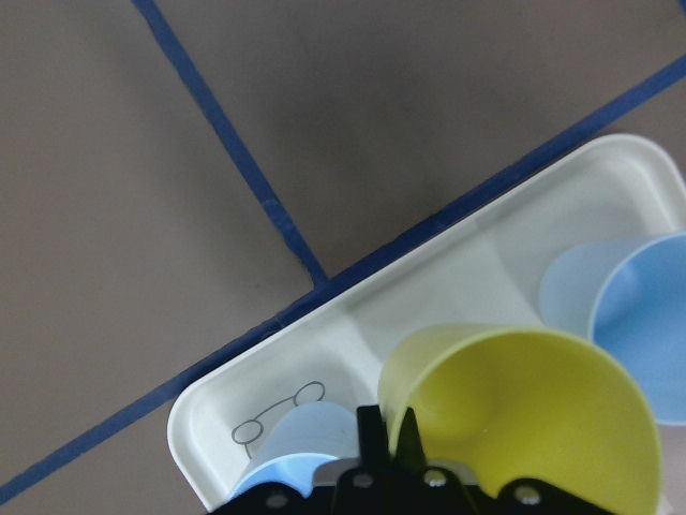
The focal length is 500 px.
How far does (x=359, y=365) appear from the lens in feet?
0.913

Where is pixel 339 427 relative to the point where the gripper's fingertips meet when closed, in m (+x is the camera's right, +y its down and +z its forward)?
(-0.016, 0.021, 0.071)

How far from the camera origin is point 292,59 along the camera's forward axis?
263 millimetres

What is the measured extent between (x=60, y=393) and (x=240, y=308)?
11.4 cm

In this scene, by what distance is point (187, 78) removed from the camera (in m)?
0.263

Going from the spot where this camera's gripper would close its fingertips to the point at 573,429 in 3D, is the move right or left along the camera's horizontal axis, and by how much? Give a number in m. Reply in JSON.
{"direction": "right", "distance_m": 0.068}

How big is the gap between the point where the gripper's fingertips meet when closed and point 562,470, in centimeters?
6.8

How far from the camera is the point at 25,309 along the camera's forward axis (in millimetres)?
276

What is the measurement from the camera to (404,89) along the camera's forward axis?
0.265m

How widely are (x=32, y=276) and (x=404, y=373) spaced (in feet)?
0.726

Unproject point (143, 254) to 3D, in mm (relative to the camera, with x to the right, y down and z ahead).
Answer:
(-111, -3, 273)

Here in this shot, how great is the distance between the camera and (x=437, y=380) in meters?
0.226

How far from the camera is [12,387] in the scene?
0.919 ft

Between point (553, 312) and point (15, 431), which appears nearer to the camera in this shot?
point (553, 312)

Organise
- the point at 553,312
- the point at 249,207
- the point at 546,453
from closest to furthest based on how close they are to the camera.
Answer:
the point at 546,453 < the point at 553,312 < the point at 249,207

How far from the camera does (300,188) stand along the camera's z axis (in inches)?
10.64

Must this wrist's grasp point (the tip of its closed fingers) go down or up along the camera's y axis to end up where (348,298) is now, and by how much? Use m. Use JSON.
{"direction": "up", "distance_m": 0.036}

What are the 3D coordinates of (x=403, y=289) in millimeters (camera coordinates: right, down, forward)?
(32, 16, 273)

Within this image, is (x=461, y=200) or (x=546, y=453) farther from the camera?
(x=461, y=200)

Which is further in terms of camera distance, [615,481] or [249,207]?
[249,207]

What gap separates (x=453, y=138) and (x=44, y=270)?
0.772 feet

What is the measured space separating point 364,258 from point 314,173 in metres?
0.054

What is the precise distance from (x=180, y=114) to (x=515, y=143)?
7.09 inches

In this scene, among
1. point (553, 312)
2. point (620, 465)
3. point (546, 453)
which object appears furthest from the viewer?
point (553, 312)

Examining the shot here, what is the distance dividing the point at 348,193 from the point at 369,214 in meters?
0.016

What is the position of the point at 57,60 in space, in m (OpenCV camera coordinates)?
(-0.153, -0.105, 0.262)

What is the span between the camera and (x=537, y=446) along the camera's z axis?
18.8 centimetres
